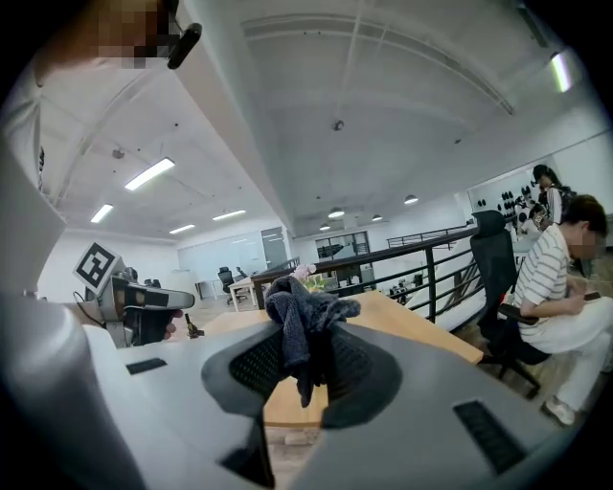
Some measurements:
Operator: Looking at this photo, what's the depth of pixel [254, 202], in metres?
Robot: Roughly 5.121 m from the viewpoint.
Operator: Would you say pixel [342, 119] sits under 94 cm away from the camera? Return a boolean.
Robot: False
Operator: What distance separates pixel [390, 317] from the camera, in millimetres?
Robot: Roughly 570 mm.
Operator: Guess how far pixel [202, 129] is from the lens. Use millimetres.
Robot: That's 1745 mm.
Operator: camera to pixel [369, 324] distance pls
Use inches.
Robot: Around 21.9 in.
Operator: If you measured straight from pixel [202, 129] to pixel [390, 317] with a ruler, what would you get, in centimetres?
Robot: Looks like 342.0 cm.
